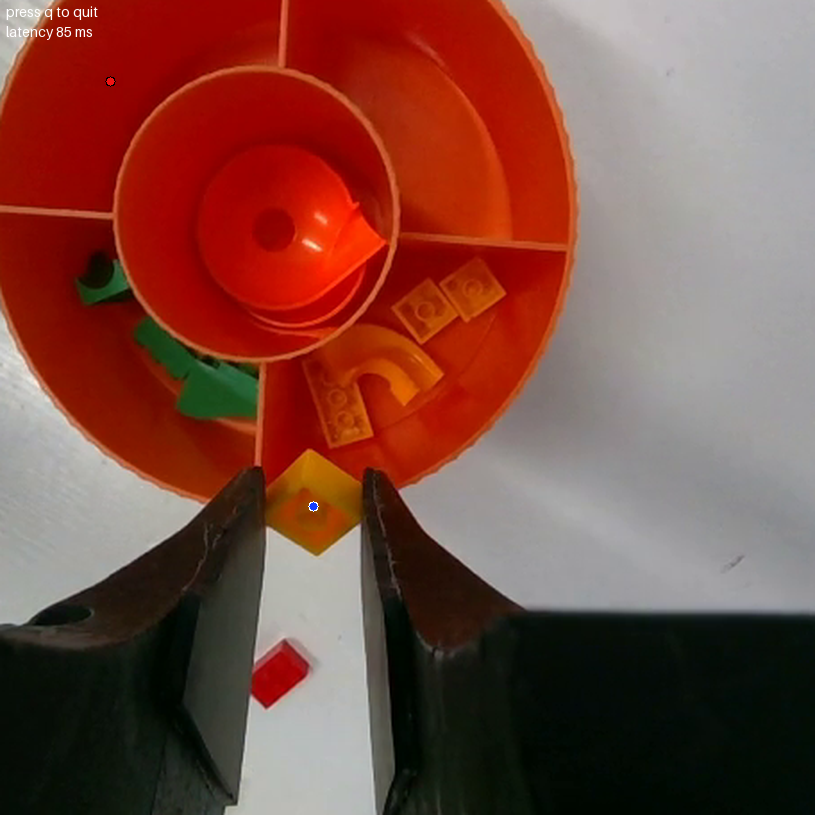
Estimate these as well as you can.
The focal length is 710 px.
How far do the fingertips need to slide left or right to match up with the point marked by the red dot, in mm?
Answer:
Left by 61 mm.
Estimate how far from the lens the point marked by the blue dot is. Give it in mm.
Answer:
147 mm.
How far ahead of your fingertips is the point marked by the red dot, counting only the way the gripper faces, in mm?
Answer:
115 mm.
